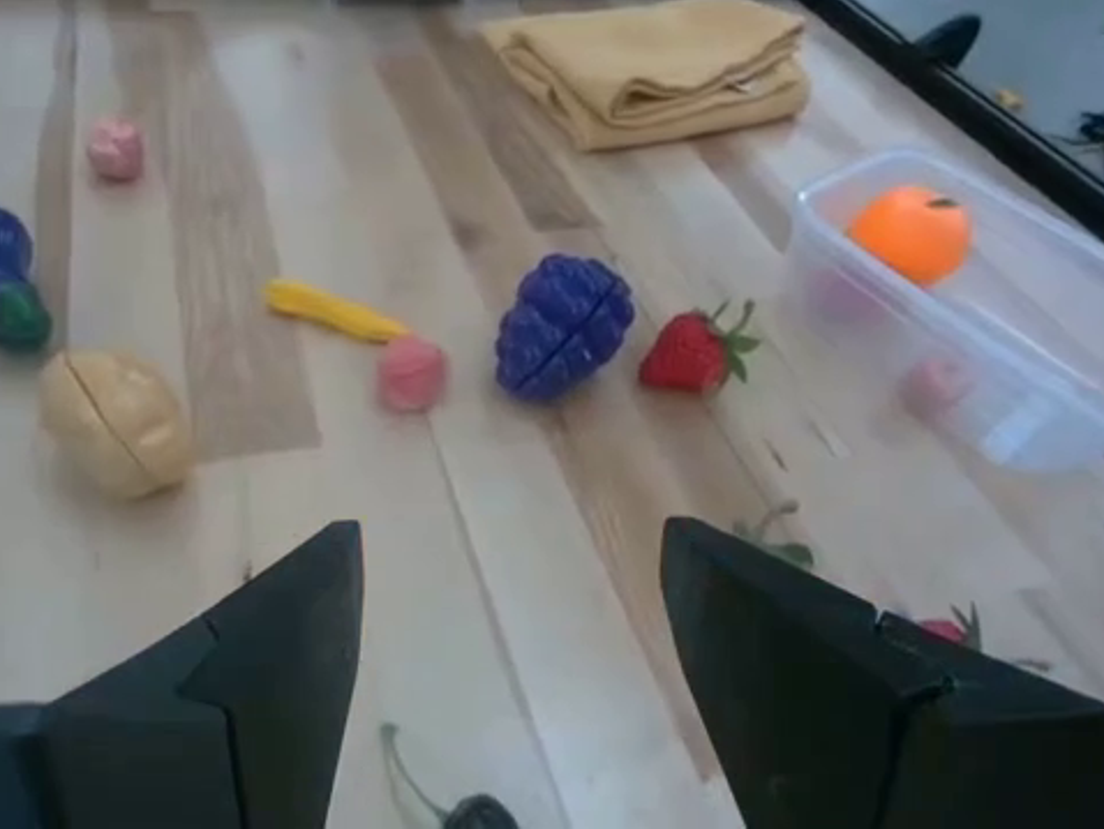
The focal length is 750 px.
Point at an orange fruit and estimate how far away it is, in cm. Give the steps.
Position in the image: (911, 229)
Edge pixels: (873, 201), (961, 260)
Span in pixels = sqrt((961 - 873)^2 + (260 - 201)^2) = 106 px
Physical span ≈ 4.9 cm
Depth = focal length * physical span / span in pixels = 750 * 4.9 / 106 = 34.7 cm
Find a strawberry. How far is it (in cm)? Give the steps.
Position in the image: (689, 363)
Edge pixels: (648, 357), (758, 343)
Span in pixels = sqrt((758 - 648)^2 + (357 - 343)^2) = 111 px
Physical span ≈ 4.5 cm
Depth = focal length * physical span / span in pixels = 750 * 4.5 / 111 = 30.4 cm
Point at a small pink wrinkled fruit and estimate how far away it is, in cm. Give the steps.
Position in the image: (114, 148)
Edge pixels: (115, 118), (115, 181)
Span in pixels = 181 - 118 = 63 px
Physical span ≈ 3.0 cm
Depth = focal length * physical span / span in pixels = 750 * 3.0 / 63 = 35.7 cm
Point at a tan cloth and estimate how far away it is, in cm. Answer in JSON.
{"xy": [668, 70], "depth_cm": 45.7}
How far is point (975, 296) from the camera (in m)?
0.390
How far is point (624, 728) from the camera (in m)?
0.233
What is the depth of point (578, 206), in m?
0.409
